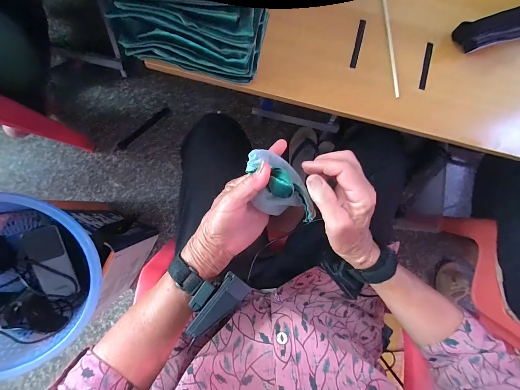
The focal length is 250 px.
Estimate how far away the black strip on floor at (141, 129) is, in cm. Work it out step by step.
Edge pixels: (117, 149), (169, 108)
Actual span ≈ 22.2 cm
Apparent span = sqrt((169 - 117)^2 + (149 - 108)^2) = 66 px
Depth = focal length * actual span / apparent span = 250 * 22.2 / 66 = 84.1 cm
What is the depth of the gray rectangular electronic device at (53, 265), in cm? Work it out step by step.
Edge pixels: (37, 228), (63, 297)
Actual span ≈ 13.2 cm
Apparent span = sqrt((63 - 37)^2 + (297 - 228)^2) = 74 px
Depth = focal length * actual span / apparent span = 250 * 13.2 / 74 = 44.6 cm
